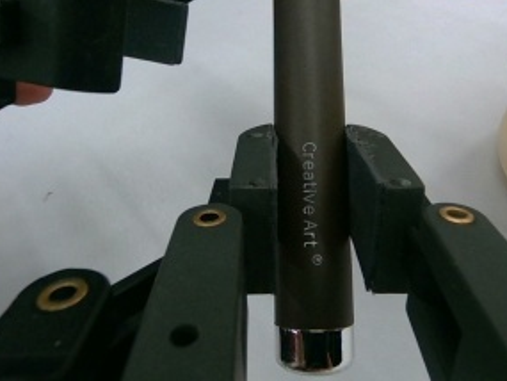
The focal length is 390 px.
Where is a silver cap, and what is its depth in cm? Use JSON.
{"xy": [315, 349], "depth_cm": 8.2}
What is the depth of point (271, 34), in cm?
34.8
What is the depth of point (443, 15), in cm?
31.3
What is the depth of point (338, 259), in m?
0.087
